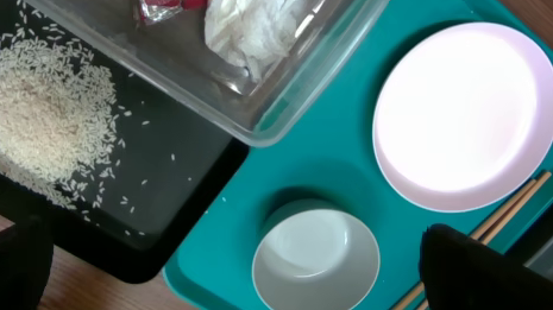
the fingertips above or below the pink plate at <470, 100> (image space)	below
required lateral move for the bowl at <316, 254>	right
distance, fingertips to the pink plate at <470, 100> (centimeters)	37.0
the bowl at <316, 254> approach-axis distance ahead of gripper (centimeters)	22.4
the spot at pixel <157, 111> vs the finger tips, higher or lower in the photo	higher
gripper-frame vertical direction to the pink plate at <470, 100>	down
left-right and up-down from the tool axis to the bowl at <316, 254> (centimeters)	right by 8.3, down by 25.2
